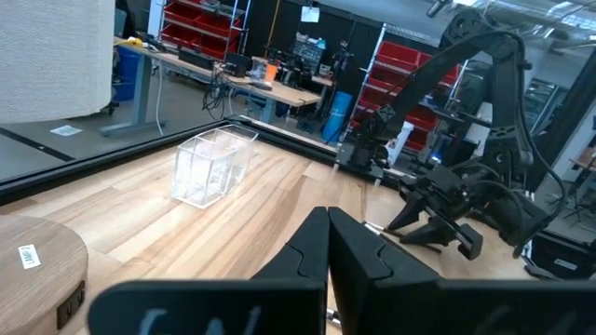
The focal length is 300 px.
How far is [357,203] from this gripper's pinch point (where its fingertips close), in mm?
499

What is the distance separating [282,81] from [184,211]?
2.31 meters

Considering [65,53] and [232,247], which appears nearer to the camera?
[65,53]

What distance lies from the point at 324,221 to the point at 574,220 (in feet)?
14.17

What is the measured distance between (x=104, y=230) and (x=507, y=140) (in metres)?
0.58

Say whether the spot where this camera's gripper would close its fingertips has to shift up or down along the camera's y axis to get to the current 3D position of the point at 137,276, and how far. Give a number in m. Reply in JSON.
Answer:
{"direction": "down", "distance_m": 0.081}

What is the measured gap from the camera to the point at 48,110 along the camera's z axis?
159mm

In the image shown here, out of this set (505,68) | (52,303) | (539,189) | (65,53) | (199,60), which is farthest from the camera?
(199,60)

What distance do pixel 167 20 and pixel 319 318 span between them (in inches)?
198.86

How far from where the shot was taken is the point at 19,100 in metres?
0.15

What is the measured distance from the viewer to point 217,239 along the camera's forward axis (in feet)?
1.21

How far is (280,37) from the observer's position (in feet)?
13.88

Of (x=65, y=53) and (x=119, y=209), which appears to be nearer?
(x=65, y=53)

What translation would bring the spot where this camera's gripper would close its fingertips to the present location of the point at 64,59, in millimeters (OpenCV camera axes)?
(-135, -78, 49)

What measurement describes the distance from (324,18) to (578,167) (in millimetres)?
3644

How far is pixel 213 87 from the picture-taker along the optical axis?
2019mm

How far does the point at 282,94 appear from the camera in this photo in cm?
205.9

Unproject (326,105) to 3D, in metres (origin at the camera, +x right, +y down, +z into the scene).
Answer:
(0.331, -0.827, 3.844)

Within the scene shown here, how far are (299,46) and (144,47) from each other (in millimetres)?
2356

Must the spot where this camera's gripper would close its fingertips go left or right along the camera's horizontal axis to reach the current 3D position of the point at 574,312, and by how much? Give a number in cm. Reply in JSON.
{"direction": "right", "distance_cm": 2.1}

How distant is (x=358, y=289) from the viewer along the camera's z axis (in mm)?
68

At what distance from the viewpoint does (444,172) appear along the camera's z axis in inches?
20.01

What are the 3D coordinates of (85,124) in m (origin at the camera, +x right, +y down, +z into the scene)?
(-1.850, -0.399, 2.570)

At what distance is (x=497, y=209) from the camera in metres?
0.49

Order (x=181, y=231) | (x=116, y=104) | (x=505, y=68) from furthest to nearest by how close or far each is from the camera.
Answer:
(x=116, y=104)
(x=505, y=68)
(x=181, y=231)

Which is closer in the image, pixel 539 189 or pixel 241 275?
pixel 241 275

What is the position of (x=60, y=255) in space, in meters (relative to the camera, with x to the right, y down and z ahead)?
(-0.195, 0.069, 0.242)
